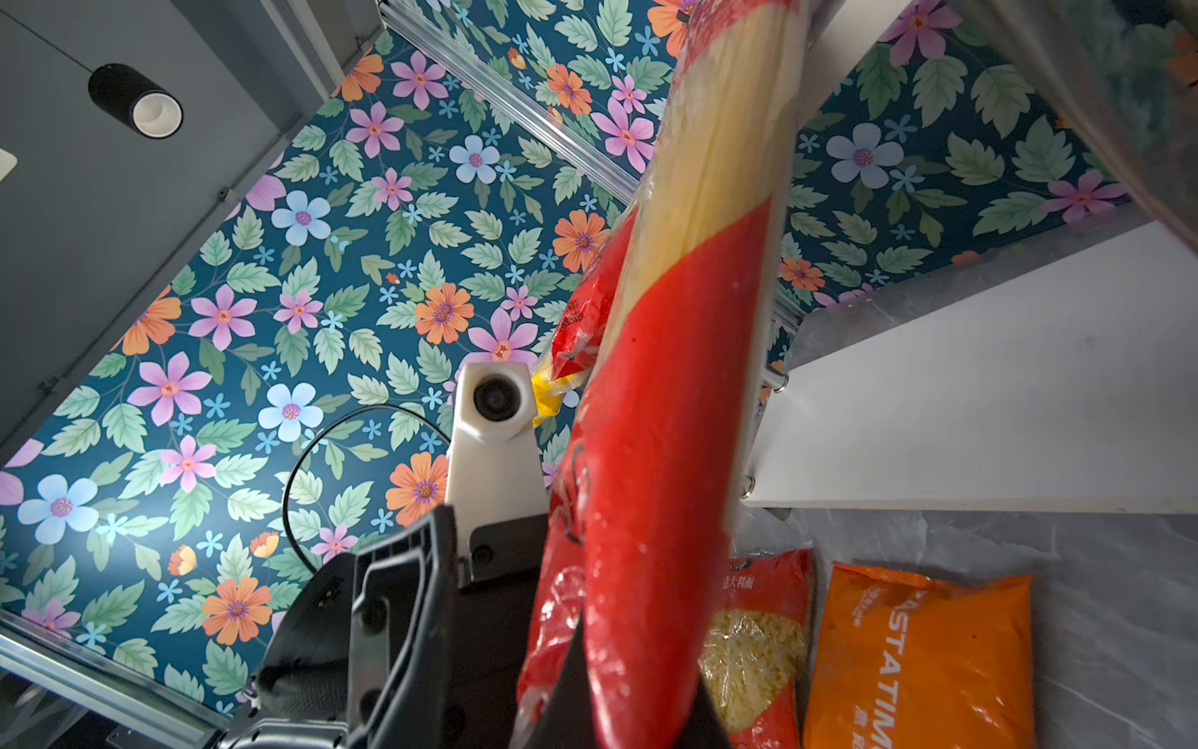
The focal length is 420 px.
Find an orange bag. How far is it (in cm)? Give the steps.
Position in the image: (921, 677)
Endpoints: (816, 656), (1031, 656)
Size in pixels = 1031 − 816 = 215 px
True size ≈ 15.7 cm
Distance from the camera = focal length × true size / size in pixels = 420 × 15.7 / 215 = 30.7 cm
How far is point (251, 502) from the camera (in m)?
0.640
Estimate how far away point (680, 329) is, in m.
0.078
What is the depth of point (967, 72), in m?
0.396
